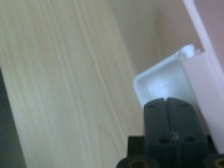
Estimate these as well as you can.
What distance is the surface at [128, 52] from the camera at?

23 cm

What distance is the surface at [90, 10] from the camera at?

24 cm

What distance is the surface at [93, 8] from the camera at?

24 cm

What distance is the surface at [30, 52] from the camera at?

25 cm

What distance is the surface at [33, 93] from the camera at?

24 cm

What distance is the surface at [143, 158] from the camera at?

7 cm

